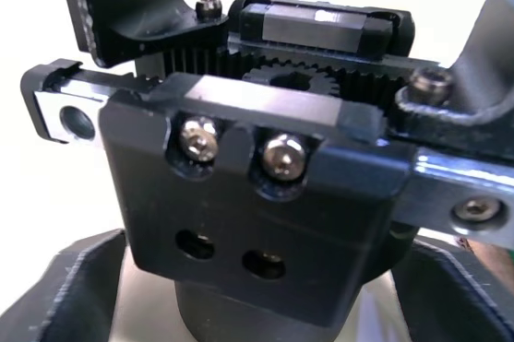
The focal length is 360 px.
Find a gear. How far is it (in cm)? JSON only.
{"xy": [293, 76], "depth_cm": 6.4}
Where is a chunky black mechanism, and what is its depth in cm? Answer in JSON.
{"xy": [279, 143], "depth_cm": 4.4}
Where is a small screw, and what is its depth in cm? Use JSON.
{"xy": [283, 168], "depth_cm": 4.6}
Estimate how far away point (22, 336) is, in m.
0.05
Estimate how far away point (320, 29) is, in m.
0.07
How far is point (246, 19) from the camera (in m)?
0.07
